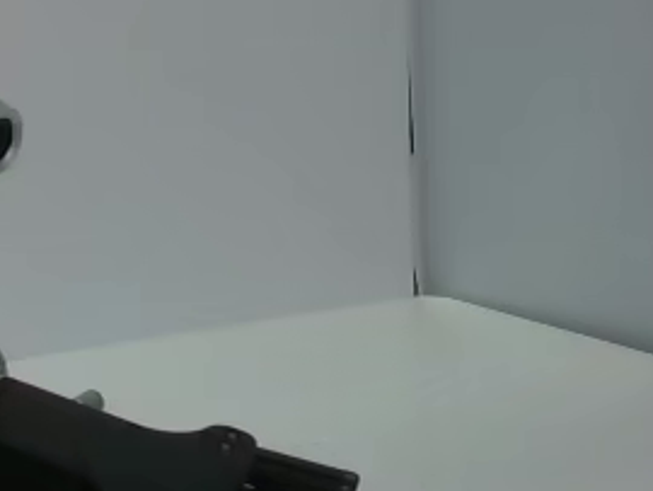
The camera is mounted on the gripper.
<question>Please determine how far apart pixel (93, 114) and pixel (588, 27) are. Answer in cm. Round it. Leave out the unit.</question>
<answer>30</answer>
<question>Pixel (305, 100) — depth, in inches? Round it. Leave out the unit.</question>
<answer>38</answer>
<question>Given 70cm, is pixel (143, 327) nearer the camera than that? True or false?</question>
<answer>false</answer>
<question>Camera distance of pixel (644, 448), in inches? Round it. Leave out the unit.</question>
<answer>27</answer>
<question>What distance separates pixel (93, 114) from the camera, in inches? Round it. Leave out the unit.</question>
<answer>35</answer>
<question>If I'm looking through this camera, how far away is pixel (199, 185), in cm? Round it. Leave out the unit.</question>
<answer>94</answer>
